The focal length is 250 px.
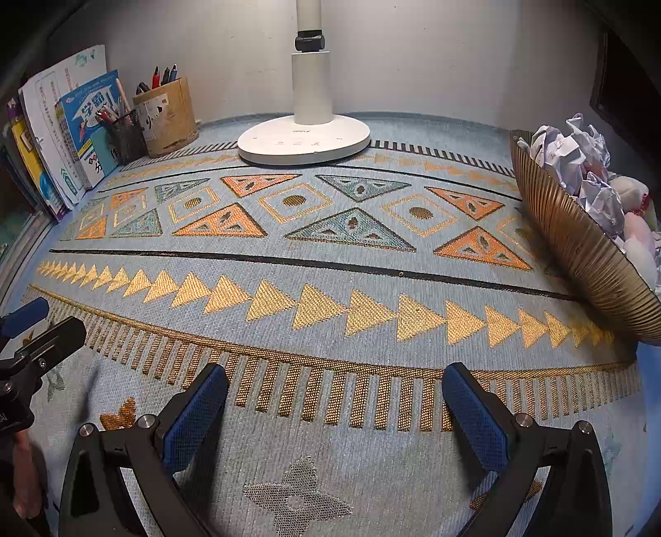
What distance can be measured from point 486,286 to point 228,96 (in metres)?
0.441

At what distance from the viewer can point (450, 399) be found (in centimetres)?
9.6

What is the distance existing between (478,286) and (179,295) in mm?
188

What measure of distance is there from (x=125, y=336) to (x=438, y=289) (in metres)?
0.198

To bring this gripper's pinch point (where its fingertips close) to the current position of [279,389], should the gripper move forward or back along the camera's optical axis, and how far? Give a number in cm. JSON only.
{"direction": "back", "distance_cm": 2.1}

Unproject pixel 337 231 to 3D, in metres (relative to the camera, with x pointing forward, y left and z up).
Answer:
(0.170, -0.003, 0.041)

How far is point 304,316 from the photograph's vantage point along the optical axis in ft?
0.431

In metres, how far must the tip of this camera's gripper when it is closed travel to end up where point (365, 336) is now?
0.021

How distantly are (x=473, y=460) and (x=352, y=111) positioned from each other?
0.414 m

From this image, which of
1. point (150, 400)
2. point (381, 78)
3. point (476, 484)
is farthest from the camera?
point (381, 78)

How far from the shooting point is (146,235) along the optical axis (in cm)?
17.7

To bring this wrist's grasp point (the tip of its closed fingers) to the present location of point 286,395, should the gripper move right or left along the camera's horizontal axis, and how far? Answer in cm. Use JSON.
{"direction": "left", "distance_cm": 2.2}

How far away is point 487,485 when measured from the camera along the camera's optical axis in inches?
2.97

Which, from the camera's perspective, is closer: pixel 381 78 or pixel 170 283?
pixel 170 283

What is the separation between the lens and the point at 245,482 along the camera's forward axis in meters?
0.082

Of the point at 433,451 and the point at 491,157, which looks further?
the point at 491,157

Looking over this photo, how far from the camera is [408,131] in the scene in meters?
0.297

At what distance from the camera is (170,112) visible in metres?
0.249

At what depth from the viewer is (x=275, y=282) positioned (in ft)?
0.475

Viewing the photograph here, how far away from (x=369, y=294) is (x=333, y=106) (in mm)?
325

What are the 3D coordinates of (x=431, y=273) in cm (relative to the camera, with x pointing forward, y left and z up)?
(14.8, -6.0, 1.2)

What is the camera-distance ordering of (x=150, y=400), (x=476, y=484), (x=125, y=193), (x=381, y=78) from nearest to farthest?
(x=476, y=484) → (x=150, y=400) → (x=125, y=193) → (x=381, y=78)

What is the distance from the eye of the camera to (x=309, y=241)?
165 millimetres

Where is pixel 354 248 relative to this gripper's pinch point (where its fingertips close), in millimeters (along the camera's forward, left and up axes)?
(31, -12, 65)

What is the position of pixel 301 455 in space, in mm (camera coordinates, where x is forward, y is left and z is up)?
(91, 13, -68)

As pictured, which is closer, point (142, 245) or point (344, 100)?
point (142, 245)

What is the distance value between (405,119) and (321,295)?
0.325 m
